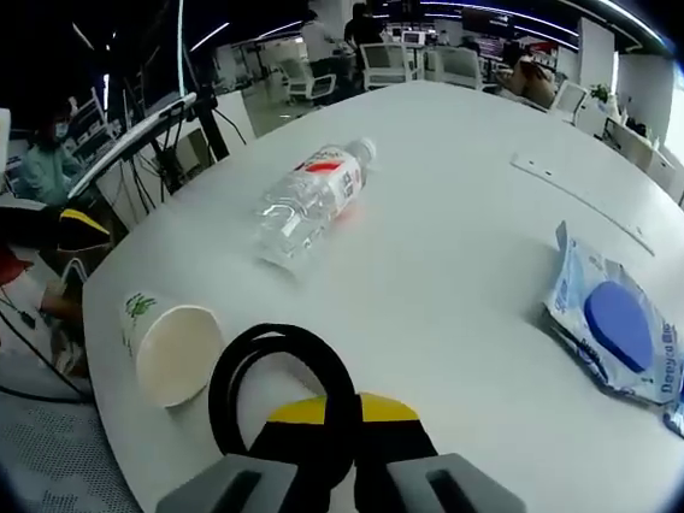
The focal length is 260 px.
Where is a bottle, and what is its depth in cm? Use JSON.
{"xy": [298, 210], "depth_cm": 19.0}
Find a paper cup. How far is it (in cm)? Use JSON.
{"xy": [172, 340], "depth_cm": 13.2}
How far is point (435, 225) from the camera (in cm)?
21.8
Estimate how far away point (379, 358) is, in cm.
15.5
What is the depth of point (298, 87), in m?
2.325
